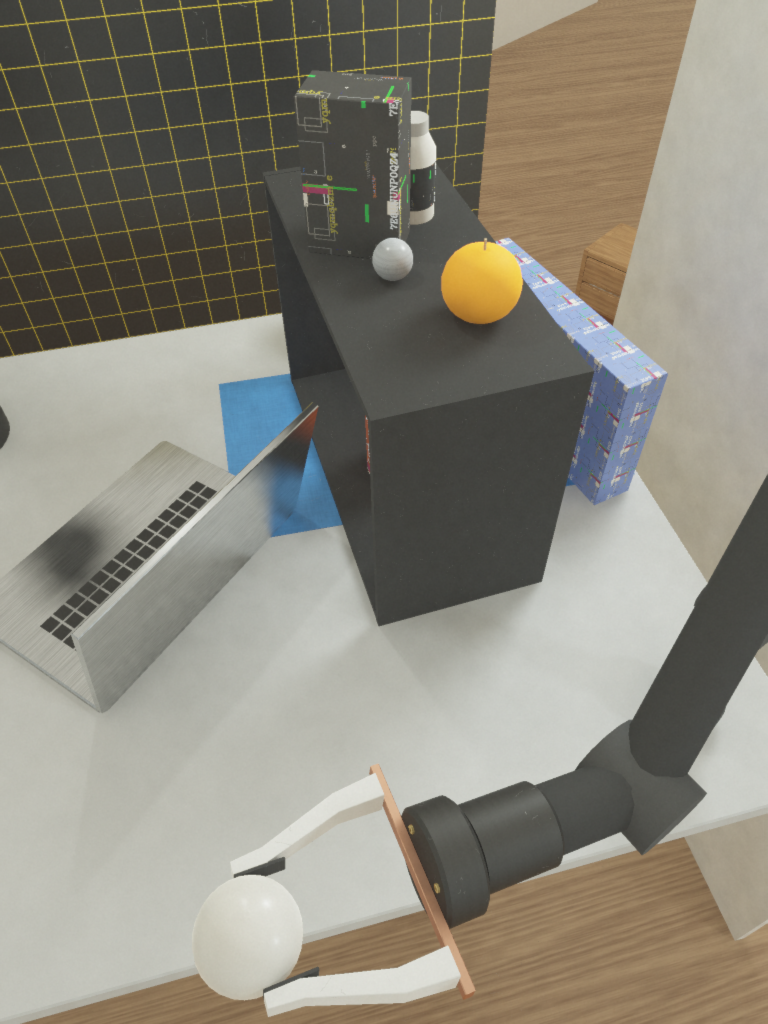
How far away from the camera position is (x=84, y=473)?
1.039m

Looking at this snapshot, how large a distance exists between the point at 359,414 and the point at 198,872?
0.622m

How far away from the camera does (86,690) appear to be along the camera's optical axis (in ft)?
2.677

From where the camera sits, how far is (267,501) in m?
0.859

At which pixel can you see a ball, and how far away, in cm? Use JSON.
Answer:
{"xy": [247, 937], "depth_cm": 37.4}

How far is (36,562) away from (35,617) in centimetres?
8.1

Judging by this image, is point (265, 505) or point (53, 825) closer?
point (53, 825)

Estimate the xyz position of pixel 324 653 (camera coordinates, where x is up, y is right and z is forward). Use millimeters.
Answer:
(-158, -66, 856)

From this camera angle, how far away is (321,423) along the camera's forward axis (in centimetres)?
108.1

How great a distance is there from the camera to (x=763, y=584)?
1.433 feet

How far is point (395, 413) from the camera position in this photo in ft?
2.090

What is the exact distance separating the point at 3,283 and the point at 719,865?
5.614 feet

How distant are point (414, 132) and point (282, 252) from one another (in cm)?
27.6

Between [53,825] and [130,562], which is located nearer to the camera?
[53,825]

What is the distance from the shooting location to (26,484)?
1.027m

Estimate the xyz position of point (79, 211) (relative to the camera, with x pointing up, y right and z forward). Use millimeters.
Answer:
(500, -507, 1278)

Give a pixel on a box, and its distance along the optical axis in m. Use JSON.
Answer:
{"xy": [354, 160], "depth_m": 0.713}

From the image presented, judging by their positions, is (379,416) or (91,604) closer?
(379,416)

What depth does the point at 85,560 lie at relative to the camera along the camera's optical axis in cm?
92.8
